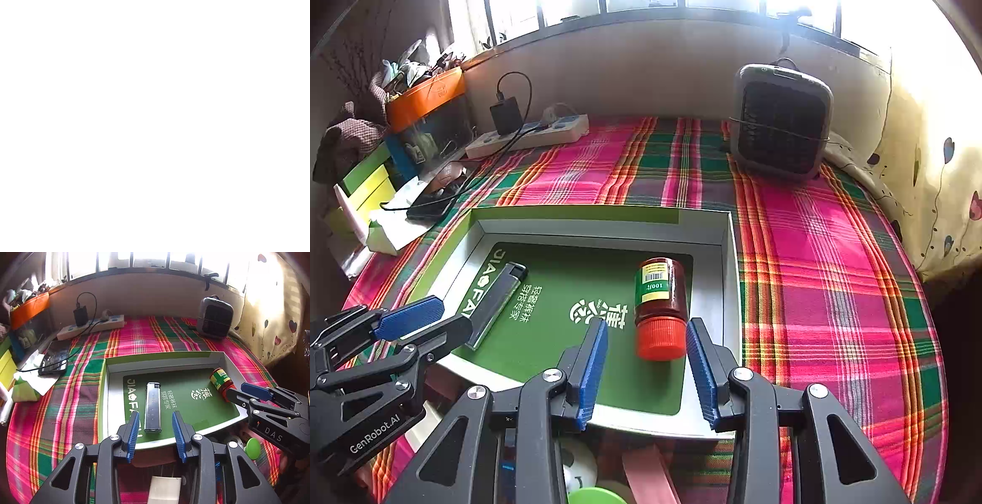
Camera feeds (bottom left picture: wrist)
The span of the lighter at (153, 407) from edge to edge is 2.1 cm.
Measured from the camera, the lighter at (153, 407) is 16.1 cm away.
